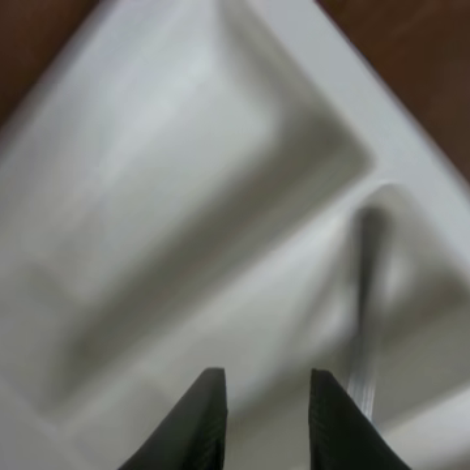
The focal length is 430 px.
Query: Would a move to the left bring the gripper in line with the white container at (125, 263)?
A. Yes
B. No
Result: A.
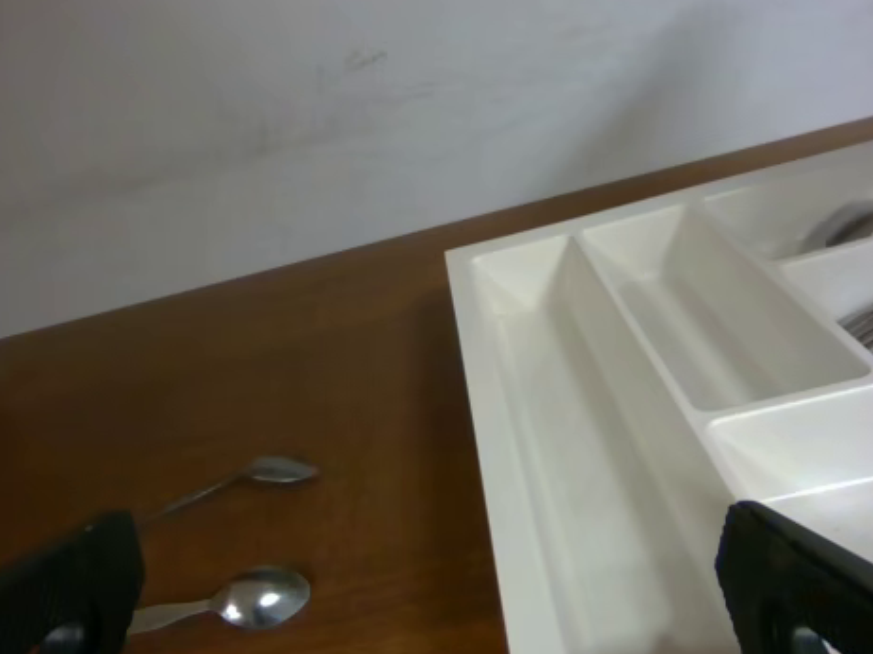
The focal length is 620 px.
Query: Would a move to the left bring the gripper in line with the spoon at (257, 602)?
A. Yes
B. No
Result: A.
